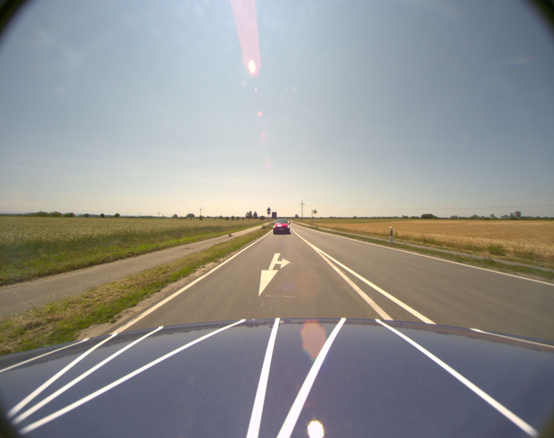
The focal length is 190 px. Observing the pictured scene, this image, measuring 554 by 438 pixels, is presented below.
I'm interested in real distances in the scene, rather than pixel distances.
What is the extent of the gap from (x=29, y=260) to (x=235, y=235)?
1661 cm

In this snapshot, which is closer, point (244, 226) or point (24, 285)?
point (24, 285)

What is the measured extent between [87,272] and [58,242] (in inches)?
118

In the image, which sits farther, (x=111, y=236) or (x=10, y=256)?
(x=111, y=236)

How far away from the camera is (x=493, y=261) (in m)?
10.4

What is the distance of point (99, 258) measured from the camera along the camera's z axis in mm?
8172

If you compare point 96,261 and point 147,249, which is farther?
point 147,249

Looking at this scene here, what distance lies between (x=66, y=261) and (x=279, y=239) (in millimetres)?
11873

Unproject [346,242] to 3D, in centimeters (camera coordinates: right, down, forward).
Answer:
(460, 144, 1298)

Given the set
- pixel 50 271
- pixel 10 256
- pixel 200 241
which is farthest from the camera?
pixel 200 241

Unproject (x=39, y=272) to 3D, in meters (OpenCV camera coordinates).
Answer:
(-7.61, 1.63, 6.21)

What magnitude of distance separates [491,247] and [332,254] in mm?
11253

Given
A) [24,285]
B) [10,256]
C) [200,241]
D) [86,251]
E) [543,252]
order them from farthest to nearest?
[200,241]
[543,252]
[86,251]
[10,256]
[24,285]

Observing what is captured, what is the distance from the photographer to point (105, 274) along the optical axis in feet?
22.2

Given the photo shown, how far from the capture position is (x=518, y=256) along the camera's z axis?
35.4 ft

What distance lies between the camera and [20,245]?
707 centimetres

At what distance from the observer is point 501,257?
1130 cm

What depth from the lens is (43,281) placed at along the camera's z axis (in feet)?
19.5

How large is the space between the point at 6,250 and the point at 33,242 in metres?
0.85

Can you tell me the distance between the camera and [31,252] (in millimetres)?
7539

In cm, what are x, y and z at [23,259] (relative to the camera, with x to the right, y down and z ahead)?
(-925, 140, 708)

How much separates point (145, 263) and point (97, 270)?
1.54m

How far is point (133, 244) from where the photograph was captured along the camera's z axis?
460 inches
